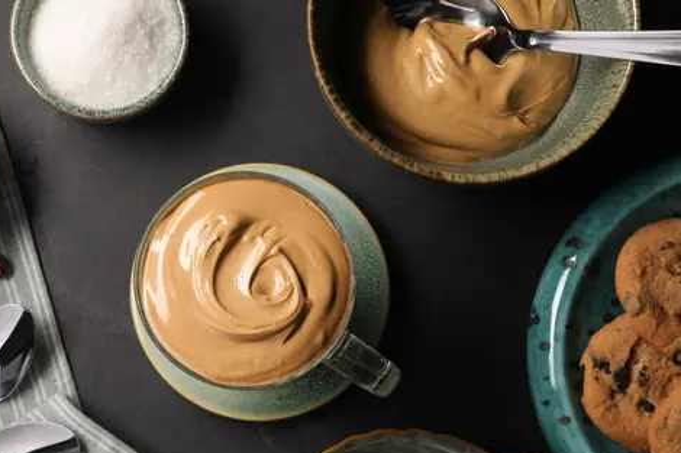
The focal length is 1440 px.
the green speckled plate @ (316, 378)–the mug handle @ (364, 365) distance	1.8 in
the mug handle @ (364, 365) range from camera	22.4 in
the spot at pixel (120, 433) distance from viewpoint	25.1 in
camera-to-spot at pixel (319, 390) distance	24.3 in
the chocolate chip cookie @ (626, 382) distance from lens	23.2 in
